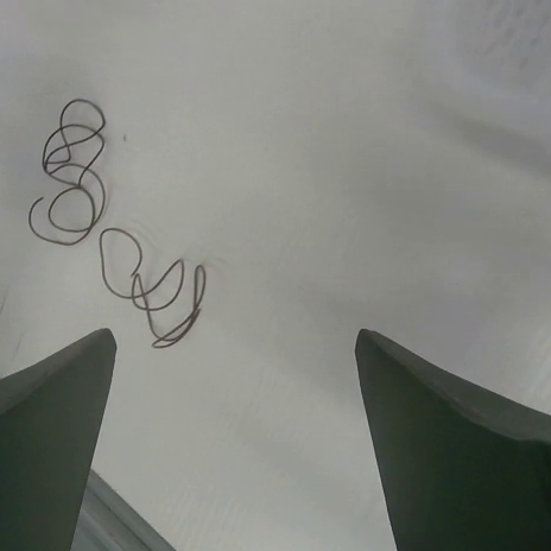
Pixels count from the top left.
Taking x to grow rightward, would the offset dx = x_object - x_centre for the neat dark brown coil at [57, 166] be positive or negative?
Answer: negative
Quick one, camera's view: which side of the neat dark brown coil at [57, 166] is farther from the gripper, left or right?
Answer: left
